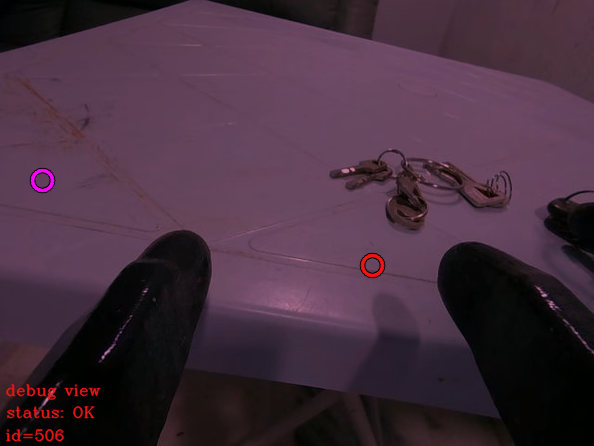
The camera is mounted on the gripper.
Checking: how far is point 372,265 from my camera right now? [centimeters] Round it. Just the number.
17

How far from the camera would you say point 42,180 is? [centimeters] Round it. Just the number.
17

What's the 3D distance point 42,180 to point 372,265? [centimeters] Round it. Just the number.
16

